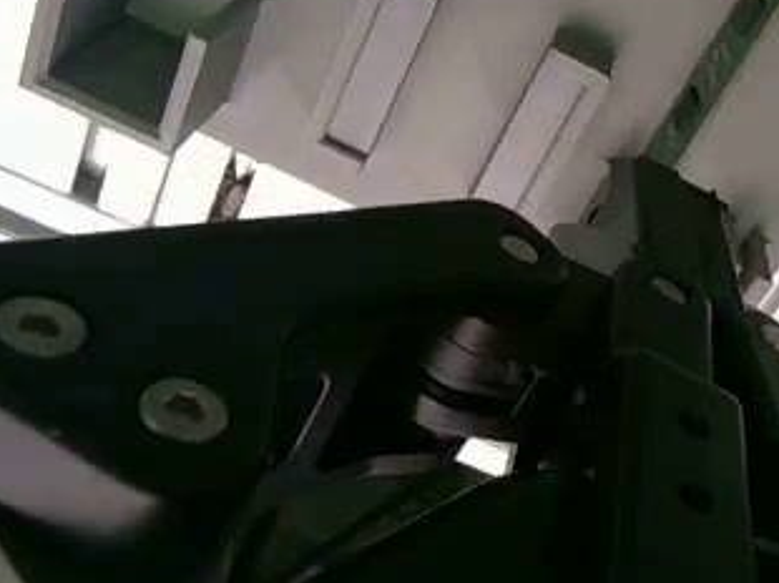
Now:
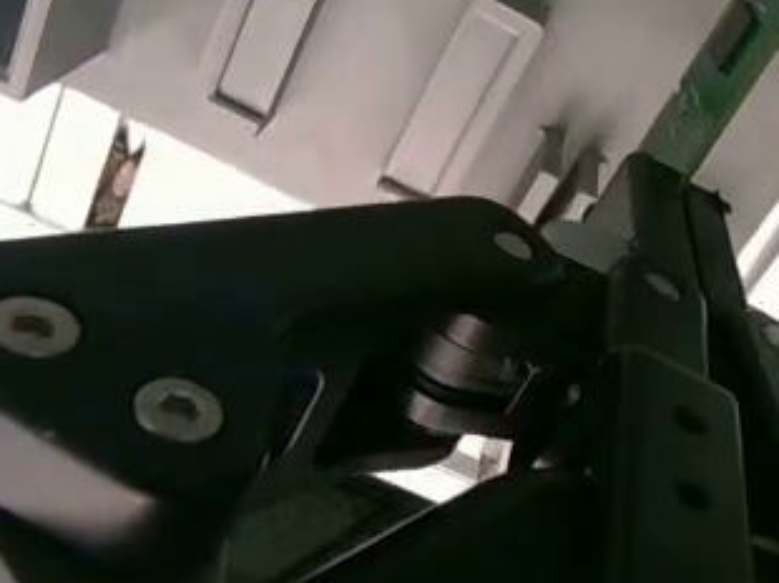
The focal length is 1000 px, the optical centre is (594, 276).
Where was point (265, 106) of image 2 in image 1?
[366, 147]
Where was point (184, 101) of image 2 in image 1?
[298, 144]
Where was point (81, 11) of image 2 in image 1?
[217, 75]
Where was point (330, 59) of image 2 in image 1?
[421, 103]
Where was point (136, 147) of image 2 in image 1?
[243, 173]
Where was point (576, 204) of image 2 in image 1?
hidden
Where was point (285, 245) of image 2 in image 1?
on the gripper
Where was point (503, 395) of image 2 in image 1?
on the gripper
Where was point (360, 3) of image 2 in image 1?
[448, 56]
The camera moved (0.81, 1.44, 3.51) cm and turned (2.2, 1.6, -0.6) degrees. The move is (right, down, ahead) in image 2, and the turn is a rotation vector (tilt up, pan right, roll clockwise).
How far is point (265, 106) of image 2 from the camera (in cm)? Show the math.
Same point in image 1: (366, 147)
Lens distortion: small
Corrected for the turn = (366, 147) rotated by (-2.2, -1.6, 0.6) degrees = (339, 183)
Parallax in y = 183 − 106 = 77 px
Pixels from centre = 183 − 276 = -93 px
Depth = (focal length × move down − pixels from centre × move ahead) / parallax = (1000 × 1.44 − (-93) × 3.51) / 77 = (1440 − (-326.43)) / 77 = 1766.43 / 77 = 22.9 cm
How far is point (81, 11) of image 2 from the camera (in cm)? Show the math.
Same point in image 1: (217, 75)
Lens distortion: small
Corrected for the turn = (217, 75) rotated by (-2.2, -1.6, 0.6) degrees = (189, 109)
Parallax in x = 189 − 81 = 108 px
Pixels from centre = 189 − 594 = -405 px
Depth = (focal length × move right − pixels from centre × move ahead) / parallax = (1000 × 0.81 − (-405) × 3.51) / 108 = (810 − (-1421.55)) / 108 = 2231.55 / 108 = 20.7 cm
